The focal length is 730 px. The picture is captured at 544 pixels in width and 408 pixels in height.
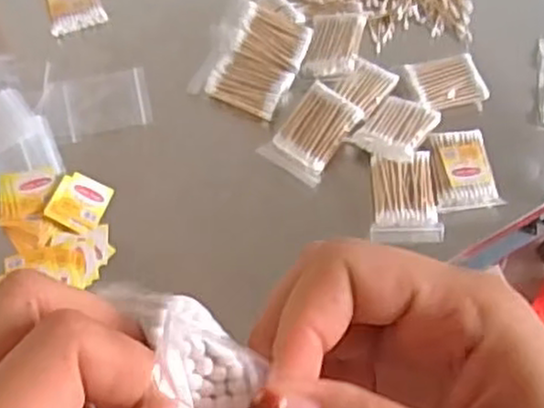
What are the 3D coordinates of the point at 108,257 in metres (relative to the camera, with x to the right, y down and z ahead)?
(-0.143, 0.047, 0.634)

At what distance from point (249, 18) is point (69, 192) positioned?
0.245 m

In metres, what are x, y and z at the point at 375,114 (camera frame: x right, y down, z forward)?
(0.098, -0.084, 0.690)

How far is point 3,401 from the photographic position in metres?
0.157

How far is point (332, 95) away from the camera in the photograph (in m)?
0.683

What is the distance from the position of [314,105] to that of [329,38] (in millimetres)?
86

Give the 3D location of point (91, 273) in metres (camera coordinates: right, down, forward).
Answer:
(-0.155, 0.060, 0.625)

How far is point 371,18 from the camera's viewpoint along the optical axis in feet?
2.523

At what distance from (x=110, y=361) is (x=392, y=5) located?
67.2 cm

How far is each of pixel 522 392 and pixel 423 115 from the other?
1.723 ft

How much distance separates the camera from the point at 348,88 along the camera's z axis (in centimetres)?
70.6

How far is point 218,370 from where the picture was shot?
0.190 m

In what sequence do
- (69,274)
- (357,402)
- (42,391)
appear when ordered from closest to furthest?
(42,391) → (357,402) → (69,274)

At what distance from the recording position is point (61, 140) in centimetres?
68.0

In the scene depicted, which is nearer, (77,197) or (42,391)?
(42,391)

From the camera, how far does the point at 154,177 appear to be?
67.2cm

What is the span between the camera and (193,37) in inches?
29.06

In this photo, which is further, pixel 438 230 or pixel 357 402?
pixel 438 230

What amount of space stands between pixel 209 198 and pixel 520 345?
19.58 inches

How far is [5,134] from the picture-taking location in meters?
0.673

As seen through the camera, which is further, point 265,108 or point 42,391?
point 265,108

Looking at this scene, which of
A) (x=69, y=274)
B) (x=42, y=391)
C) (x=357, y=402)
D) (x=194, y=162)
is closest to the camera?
(x=42, y=391)

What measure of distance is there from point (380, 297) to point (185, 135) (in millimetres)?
518
